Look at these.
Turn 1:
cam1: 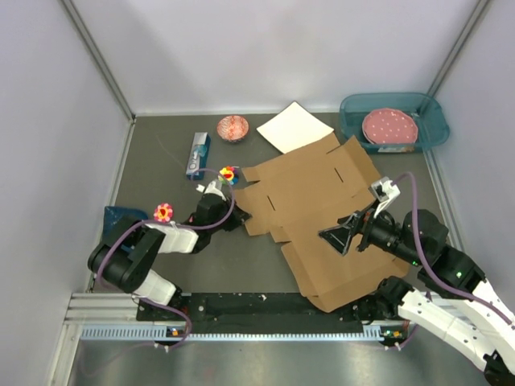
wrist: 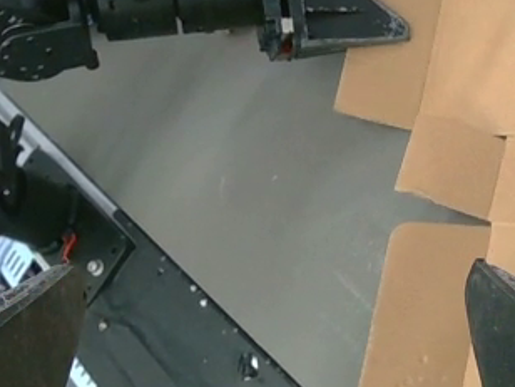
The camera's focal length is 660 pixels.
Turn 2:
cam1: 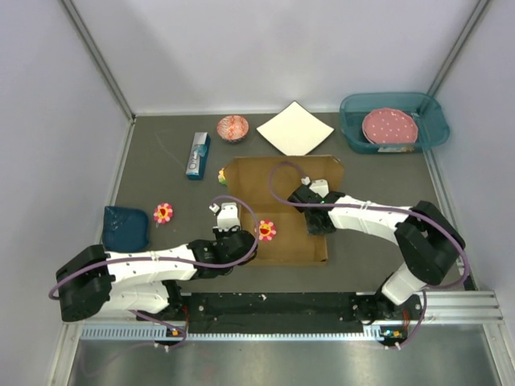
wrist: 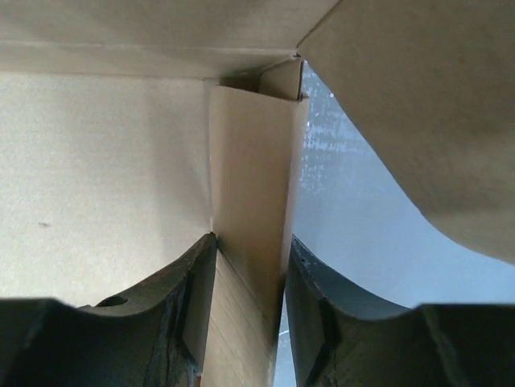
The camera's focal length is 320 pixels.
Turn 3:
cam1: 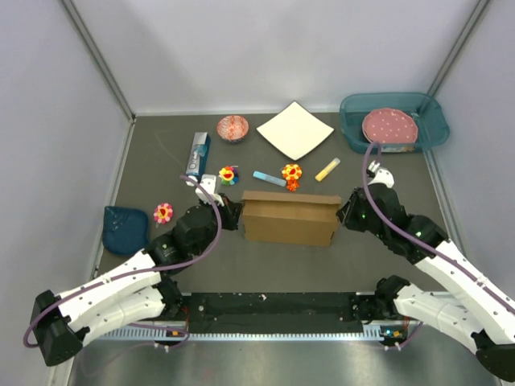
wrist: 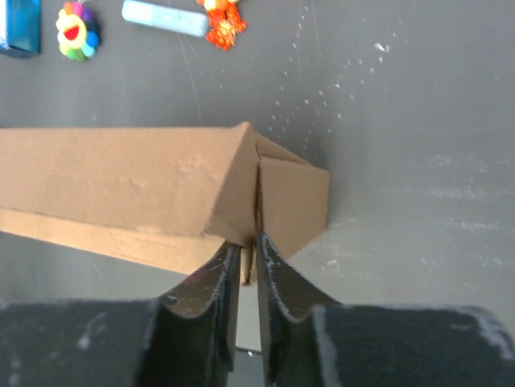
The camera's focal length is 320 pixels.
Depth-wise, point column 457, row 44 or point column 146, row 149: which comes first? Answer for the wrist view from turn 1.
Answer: The closer one is point column 457, row 44.
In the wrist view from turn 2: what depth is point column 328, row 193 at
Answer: Estimated at 16.5 cm.
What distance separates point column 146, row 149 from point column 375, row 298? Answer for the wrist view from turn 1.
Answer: ~27.2 cm
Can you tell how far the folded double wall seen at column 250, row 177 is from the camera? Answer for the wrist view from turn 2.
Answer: About 11.5 cm.
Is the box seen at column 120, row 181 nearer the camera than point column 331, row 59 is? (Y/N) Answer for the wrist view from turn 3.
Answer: Y
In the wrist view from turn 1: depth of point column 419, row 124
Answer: Its depth is about 43.0 cm.
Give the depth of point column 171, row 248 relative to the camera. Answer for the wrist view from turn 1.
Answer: About 53.9 cm from the camera.
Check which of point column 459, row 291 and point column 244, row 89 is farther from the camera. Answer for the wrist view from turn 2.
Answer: That would be point column 459, row 291.
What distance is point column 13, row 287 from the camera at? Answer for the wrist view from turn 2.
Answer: Roughly 15.2 cm from the viewpoint.
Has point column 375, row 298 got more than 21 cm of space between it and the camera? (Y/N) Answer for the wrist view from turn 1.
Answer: Y
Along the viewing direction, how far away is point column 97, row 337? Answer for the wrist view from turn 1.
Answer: Depth: 54.7 cm.
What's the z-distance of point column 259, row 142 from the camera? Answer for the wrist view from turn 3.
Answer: 15.7 cm or so.
